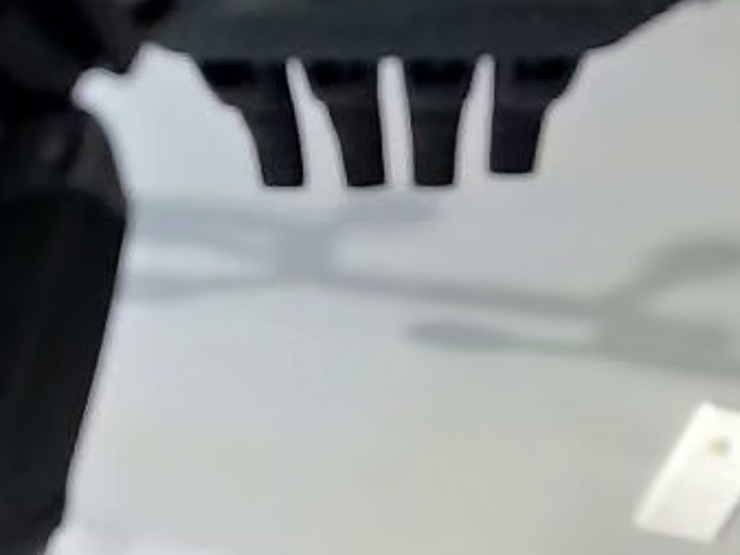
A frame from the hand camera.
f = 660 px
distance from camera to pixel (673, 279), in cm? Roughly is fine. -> It's roughly 49 centimeters from the lens.
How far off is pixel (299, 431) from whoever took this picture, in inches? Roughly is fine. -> 23 inches, roughly.
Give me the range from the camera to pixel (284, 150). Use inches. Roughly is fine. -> That's 6 inches.
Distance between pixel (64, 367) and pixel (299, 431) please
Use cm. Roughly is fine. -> Roughly 53 centimeters in a straight line.
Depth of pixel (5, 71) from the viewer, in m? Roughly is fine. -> Approximately 0.06 meters.
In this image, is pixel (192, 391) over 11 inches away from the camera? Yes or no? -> yes
